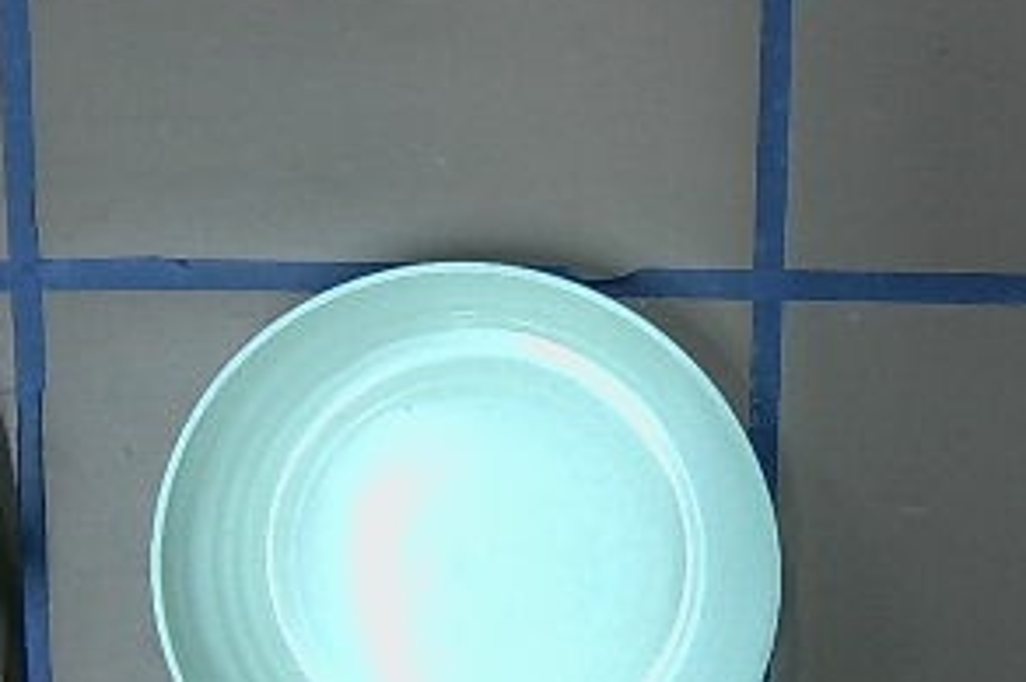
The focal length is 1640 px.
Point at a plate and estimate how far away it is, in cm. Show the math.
Position in the image: (463, 561)
Edges: (152, 570), (779, 570)
Span in pixels = 779 - 152 = 627 px
Real span ≈ 19.6 cm
Distance = focal length · real span / span in pixels = 1640 · 19.6 / 627 = 51.3 cm
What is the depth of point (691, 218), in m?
0.52
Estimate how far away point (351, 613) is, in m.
0.53
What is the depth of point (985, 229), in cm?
52.4
